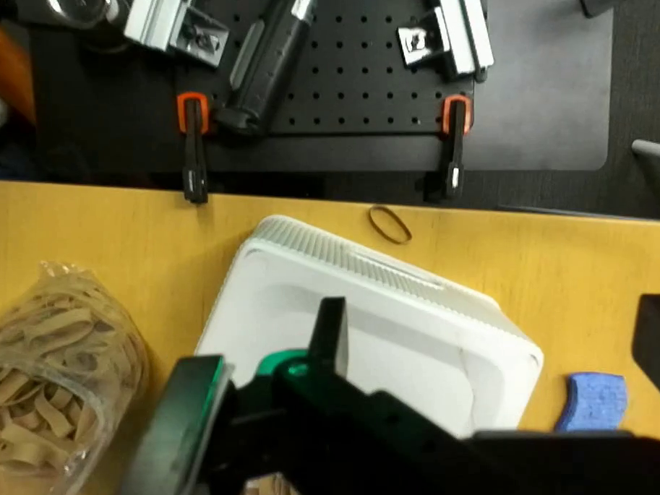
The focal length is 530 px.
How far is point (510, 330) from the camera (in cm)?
46.2
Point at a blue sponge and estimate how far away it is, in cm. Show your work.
Position in the image: (596, 391)
Endpoints: (567, 401), (626, 401)
Size in the image = 626 - 567 = 59 px
Physical size: about 6.7 cm
Distance = focal length * physical size / size in the image = 530 * 6.7 / 59 = 60.2 cm
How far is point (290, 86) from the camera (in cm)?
56.9
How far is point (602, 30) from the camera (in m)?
0.608
